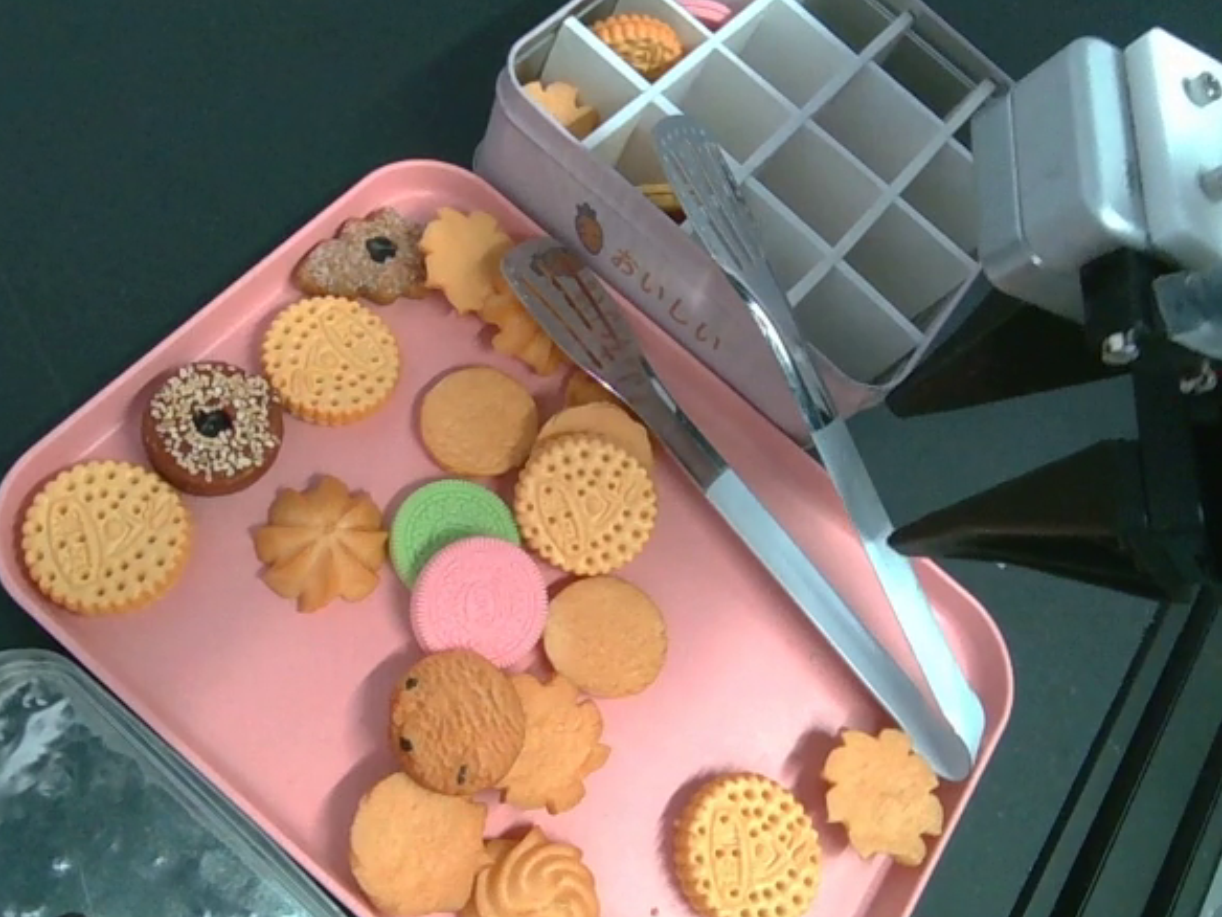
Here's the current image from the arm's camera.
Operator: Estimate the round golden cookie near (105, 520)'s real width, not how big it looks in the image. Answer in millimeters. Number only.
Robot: 49
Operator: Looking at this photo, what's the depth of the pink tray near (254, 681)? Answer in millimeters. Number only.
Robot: 279
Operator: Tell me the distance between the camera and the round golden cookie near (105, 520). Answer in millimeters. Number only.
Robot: 275
